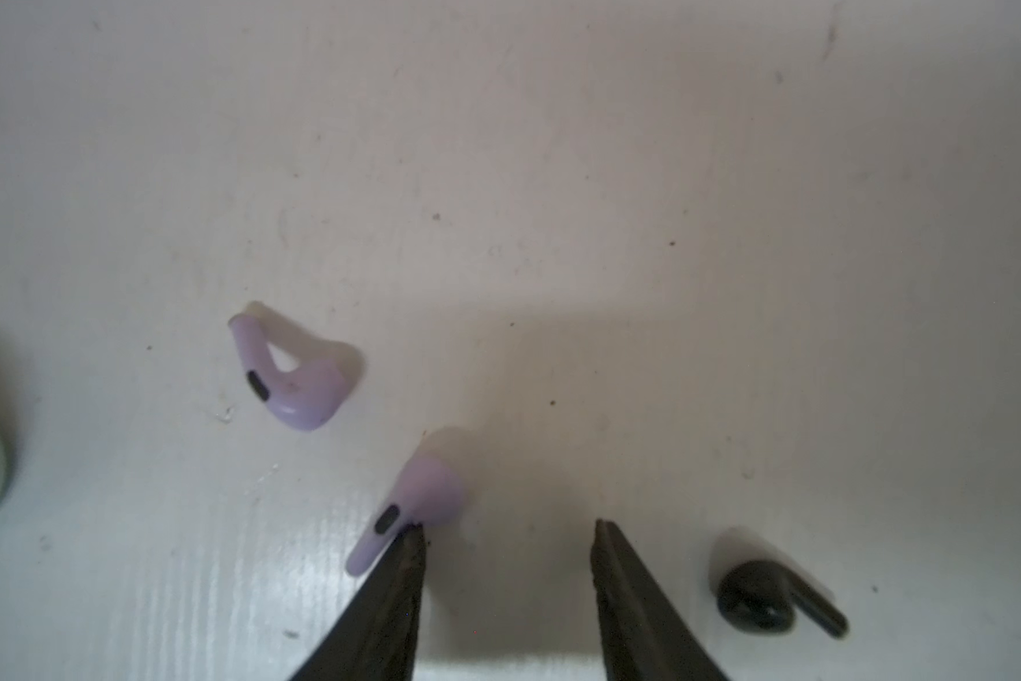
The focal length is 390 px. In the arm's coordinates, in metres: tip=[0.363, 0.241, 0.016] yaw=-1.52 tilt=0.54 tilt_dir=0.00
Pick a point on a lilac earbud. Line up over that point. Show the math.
Lilac earbud: at (424, 489)
Going straight down, the gripper lands at: (505, 534)
Error right in the picture ~ -0.020 m
Error up in the picture ~ 0.011 m
Picture right, in the arm's axes = (cos(yaw), sin(yaw)) = (cos(-1.52), sin(-1.52)) = (0.051, -0.999)
Picture up, in the arm's axes = (-sin(yaw), cos(yaw)) = (0.999, 0.051)
Move = error right * picture right + error up * picture up = -0.020 * (0.051, -0.999) + 0.011 * (0.999, 0.051) = (0.010, 0.021) m
Goal = tip + move = (0.363, 0.241) + (0.010, 0.021) = (0.373, 0.262) m
Length of the move = sqrt(0.010**2 + 0.021**2) = 0.023 m
Already lined up (within 0.02 m)? 0.023 >= 0.02, so no
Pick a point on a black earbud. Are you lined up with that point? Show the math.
Black earbud: at (763, 600)
Going straight down, the gripper lands at: (505, 534)
Error right in the picture ~ 0.062 m
Error up in the picture ~ -0.011 m
Picture right, in the arm's axes = (cos(yaw), sin(yaw)) = (cos(-1.52), sin(-1.52)) = (0.051, -0.999)
Picture up, in the arm's axes = (-sin(yaw), cos(yaw)) = (0.999, 0.051)
Move = error right * picture right + error up * picture up = 0.062 * (0.051, -0.999) + (-0.011) * (0.999, 0.051) = (-0.008, -0.062) m
Goal = tip + move = (0.363, 0.241) + (-0.008, -0.062) = (0.355, 0.179) m
Length of the move = sqrt((-0.008)**2 + (-0.062)**2) = 0.063 m
Lined up (within 0.02 m)? 0.063 >= 0.02, so no
